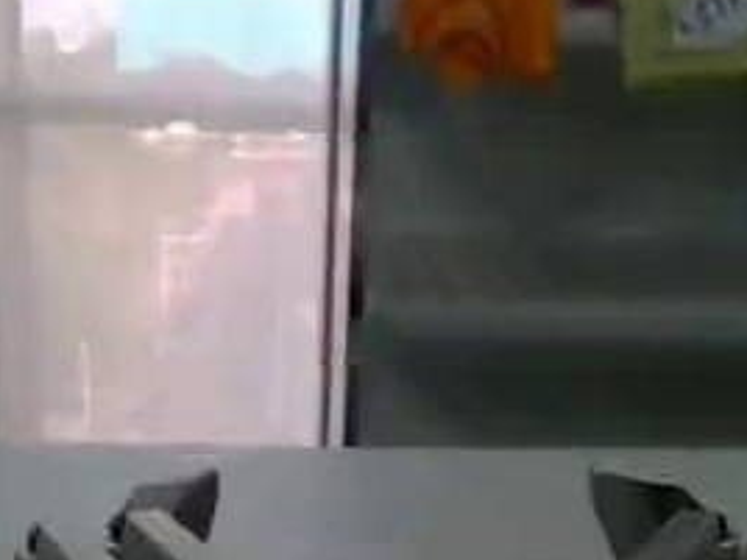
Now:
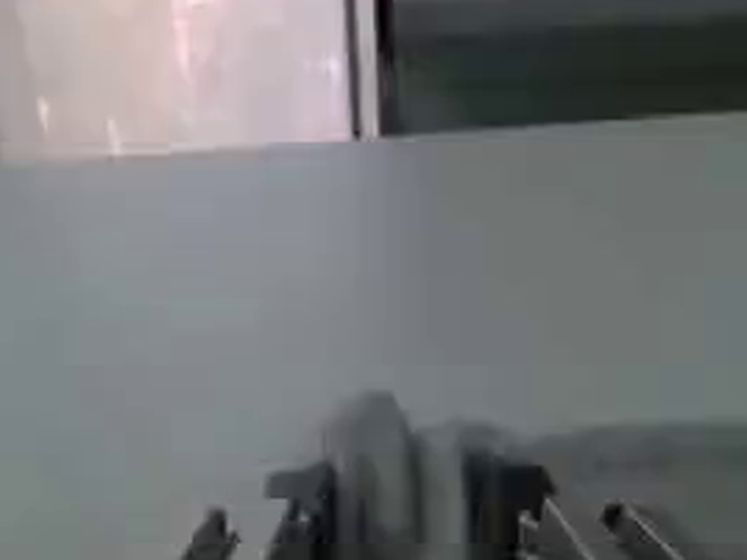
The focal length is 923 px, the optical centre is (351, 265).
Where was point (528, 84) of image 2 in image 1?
[480, 375]
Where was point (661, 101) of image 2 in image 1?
[597, 399]
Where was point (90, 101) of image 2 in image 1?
[87, 351]
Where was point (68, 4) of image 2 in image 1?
[81, 265]
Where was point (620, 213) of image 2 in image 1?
[507, 524]
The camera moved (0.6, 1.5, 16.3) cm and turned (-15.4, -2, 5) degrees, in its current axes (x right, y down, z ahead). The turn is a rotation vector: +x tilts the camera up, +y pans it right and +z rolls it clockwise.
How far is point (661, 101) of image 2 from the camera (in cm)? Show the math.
Same point in image 1: (597, 399)
Lens distortion: small
Corrected for the turn = (597, 399) rotated by (15.4, 2, -5) degrees = (632, 126)
Disparity in x = 632 - 661 = -29 px
Pixels from centre = 632 - 351 = 281 px
Depth = (focal length * move right - pixels from centre * move ahead) / disparity = (923 * 0.6 - 281 * 16.3) / (-29) = (553.8 - 4580.3) / (-29) = -4026.5 / (-29) = 138.8 cm
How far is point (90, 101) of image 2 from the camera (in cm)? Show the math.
Same point in image 1: (87, 351)
Lens distortion: small
Corrected for the turn = (87, 351) rotated by (15.4, 2, -5) degrees = (117, 123)
Disparity in x = 117 - 90 = 27 px
Pixels from centre = 117 - 351 = -234 px
Depth = (focal length * move right - pixels from centre * move ahead) / disparity = (923 * 0.6 - (-234) * 16.3) / 27 = (553.8 - (-3814.2)) / 27 = 4368 / 27 = 161.8 cm
